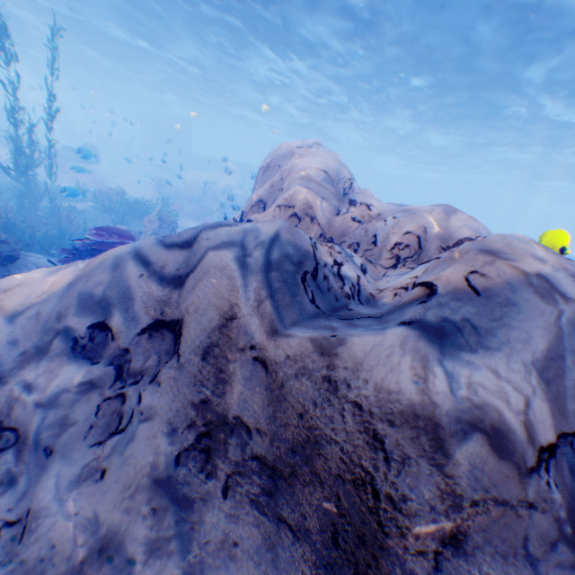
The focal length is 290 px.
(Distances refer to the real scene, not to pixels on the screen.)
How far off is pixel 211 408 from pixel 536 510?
2.07 metres

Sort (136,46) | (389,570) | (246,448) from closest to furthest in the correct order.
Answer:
(389,570) < (246,448) < (136,46)

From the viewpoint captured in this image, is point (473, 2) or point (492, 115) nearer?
point (473, 2)

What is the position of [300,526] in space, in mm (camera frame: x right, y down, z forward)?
(95, 1744, 2102)

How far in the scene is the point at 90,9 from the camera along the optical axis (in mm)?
19500

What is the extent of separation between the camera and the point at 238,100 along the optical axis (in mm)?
32844

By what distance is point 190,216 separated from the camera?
2336 centimetres

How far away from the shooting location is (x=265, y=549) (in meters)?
2.16

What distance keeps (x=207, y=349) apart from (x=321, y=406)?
103 centimetres

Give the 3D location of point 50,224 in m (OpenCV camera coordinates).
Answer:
(-11.06, -2.96, 13.43)

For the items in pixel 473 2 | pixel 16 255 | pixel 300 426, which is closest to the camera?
pixel 300 426

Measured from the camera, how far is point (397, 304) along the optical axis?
2535 millimetres

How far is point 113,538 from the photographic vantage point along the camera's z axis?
1.94 metres

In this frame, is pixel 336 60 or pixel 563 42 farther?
pixel 336 60

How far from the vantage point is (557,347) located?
188 centimetres

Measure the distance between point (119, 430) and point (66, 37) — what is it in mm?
37953

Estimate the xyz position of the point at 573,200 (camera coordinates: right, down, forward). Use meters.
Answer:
(44.70, -13.54, 44.91)

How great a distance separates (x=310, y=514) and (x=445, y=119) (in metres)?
30.3

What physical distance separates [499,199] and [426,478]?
76.6 meters

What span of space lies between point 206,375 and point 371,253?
291cm

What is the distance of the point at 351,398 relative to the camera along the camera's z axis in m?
1.90

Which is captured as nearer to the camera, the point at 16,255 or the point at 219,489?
the point at 219,489

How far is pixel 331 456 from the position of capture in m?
1.88
